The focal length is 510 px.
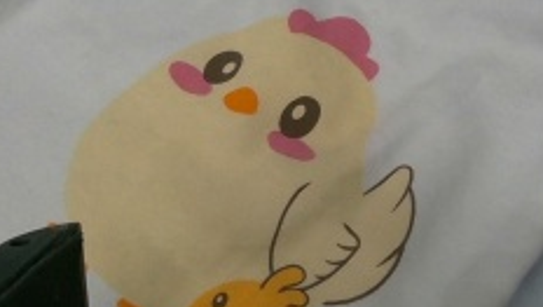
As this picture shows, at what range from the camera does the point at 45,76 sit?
6.22 inches

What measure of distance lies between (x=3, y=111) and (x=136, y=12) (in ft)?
0.17

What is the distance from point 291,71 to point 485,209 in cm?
6.6

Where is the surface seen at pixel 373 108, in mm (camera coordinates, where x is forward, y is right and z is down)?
(142, 28, -12)

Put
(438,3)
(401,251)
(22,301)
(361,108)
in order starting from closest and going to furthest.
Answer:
(22,301), (401,251), (361,108), (438,3)

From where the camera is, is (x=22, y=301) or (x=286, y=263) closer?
(x=22, y=301)

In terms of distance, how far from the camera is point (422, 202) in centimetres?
12.4

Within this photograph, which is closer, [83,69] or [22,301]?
[22,301]

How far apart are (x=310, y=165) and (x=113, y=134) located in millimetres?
56

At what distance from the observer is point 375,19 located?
0.16 meters

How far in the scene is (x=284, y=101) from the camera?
0.14 m

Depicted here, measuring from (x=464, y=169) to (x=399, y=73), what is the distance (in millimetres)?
36

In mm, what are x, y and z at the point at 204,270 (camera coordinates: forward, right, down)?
(119, -16, 28)

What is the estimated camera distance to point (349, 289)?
0.11 m

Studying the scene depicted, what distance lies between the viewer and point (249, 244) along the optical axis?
0.12 metres

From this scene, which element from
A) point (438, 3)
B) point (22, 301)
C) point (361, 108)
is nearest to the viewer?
point (22, 301)

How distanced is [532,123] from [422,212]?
4.2cm

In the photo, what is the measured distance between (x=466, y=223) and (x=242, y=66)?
0.254ft

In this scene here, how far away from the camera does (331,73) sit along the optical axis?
150 mm

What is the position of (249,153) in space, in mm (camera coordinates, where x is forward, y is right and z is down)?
(136, -6, 0)

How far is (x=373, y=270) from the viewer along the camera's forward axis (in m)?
0.12

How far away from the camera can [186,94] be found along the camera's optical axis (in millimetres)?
149
